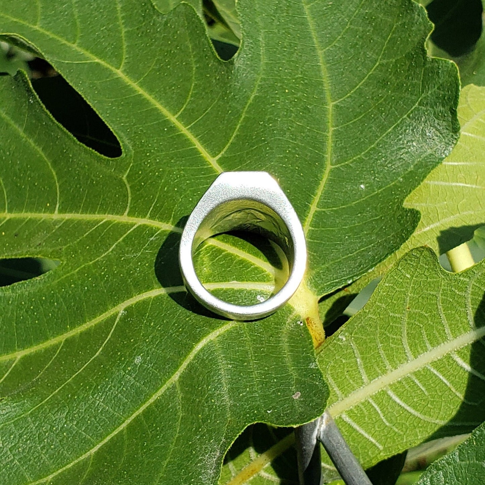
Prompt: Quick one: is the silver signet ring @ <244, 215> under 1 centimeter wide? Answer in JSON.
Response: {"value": false}

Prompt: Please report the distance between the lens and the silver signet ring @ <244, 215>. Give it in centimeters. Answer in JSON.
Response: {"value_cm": 18.0}

